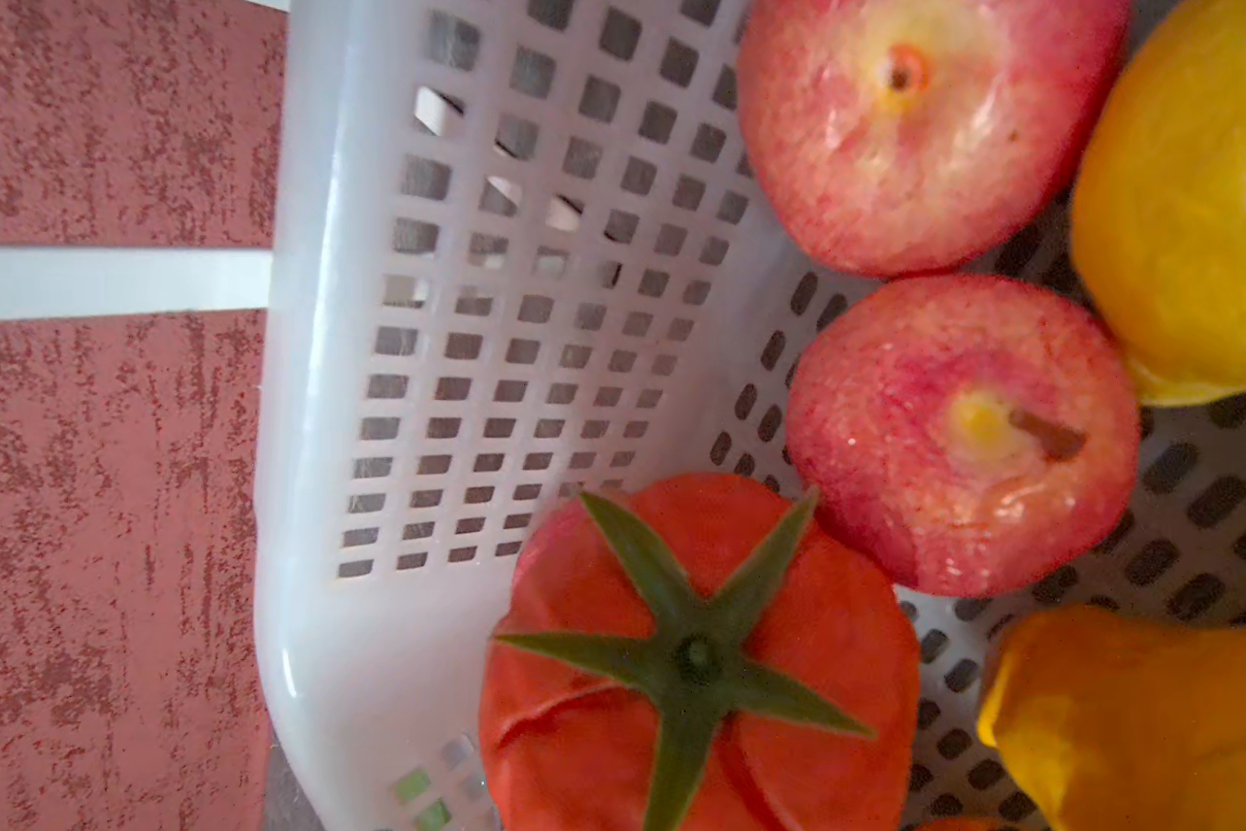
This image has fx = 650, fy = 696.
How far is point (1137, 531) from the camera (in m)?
0.132
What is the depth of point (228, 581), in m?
0.439
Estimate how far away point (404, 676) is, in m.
0.183
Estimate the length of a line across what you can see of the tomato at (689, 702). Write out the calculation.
Real span: about 6.5 cm
Edges: (486, 676), (912, 732)
Span in the image = sqrt((912 - 486)^2 + (732 - 676)^2) = 430 px
